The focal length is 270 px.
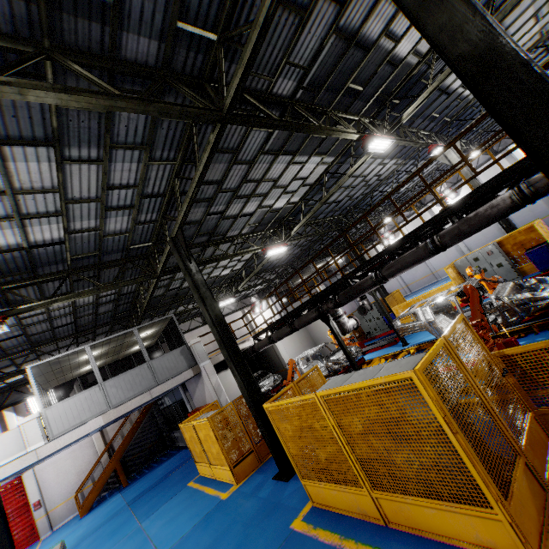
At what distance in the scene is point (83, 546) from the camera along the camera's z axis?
1108 cm

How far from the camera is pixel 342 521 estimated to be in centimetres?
498

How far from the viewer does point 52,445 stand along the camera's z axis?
10094 millimetres

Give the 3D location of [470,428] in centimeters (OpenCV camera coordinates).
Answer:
(260, 204, 364)

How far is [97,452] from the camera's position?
63.5 feet

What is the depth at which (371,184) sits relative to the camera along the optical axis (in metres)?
18.5

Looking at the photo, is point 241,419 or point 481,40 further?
point 241,419

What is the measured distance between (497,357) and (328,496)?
13.3ft

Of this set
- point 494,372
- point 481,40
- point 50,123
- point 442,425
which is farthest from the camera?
point 50,123

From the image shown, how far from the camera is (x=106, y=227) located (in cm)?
899

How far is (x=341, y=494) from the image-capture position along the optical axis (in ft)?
16.6

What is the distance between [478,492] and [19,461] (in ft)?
44.1

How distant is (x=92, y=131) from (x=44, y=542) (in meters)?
21.9

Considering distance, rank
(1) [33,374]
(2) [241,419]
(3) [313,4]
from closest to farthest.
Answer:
(3) [313,4] < (2) [241,419] < (1) [33,374]

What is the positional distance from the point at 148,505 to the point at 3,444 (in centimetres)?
597

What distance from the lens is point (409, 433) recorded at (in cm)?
368

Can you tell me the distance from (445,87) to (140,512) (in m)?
22.3

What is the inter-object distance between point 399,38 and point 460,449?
10.3m

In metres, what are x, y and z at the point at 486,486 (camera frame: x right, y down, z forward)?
(2.40, 2.40, 3.11)

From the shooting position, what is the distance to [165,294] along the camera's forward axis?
56.4ft

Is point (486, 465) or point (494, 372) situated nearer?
point (486, 465)

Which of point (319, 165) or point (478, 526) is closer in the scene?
point (478, 526)

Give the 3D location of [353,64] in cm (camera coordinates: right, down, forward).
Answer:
(234, -619, 810)
